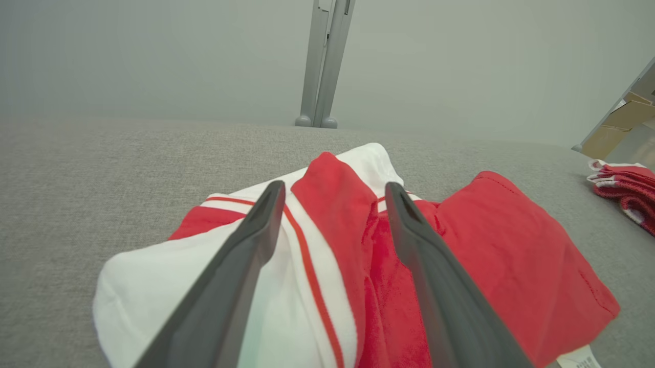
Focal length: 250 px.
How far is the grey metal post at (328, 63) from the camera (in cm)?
55.0
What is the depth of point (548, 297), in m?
0.137
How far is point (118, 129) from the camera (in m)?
0.243
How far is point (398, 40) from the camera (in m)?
0.538
